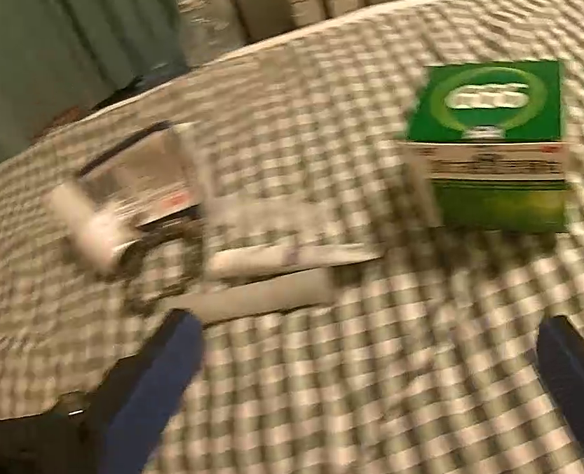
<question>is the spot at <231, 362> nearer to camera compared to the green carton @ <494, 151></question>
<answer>Nope</answer>
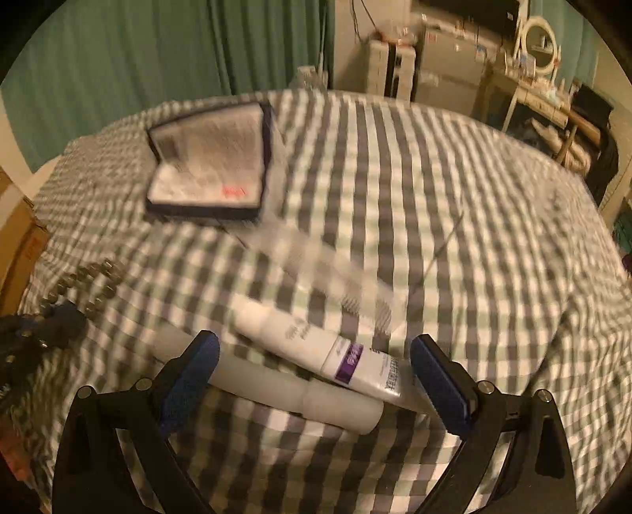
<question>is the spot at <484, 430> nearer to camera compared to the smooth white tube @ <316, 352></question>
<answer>Yep</answer>
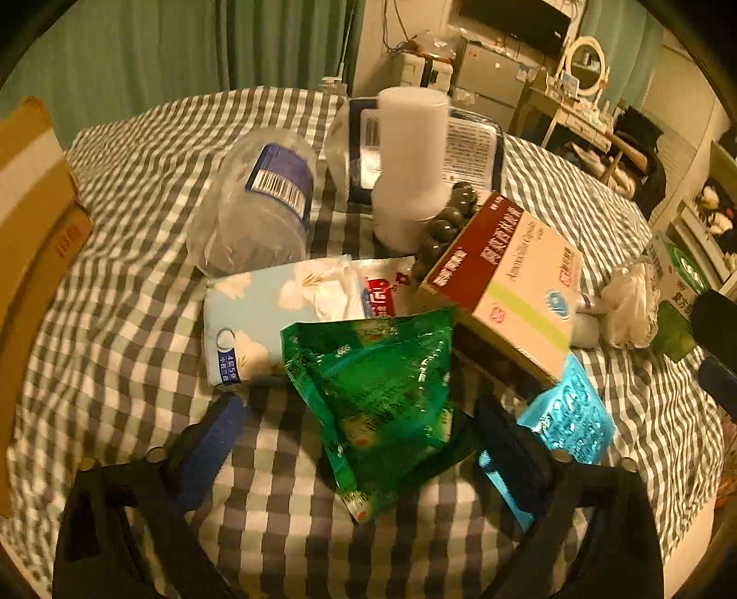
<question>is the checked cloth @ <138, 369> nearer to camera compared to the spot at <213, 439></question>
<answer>Nope</answer>
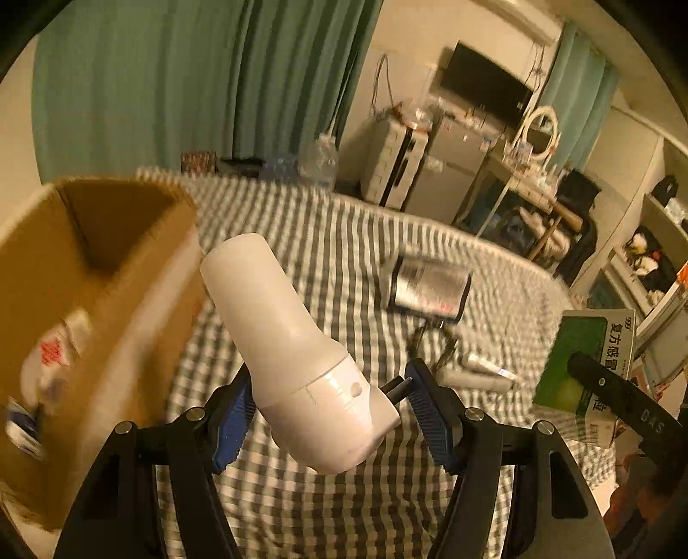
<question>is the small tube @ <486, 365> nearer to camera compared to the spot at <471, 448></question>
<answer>Nope</answer>
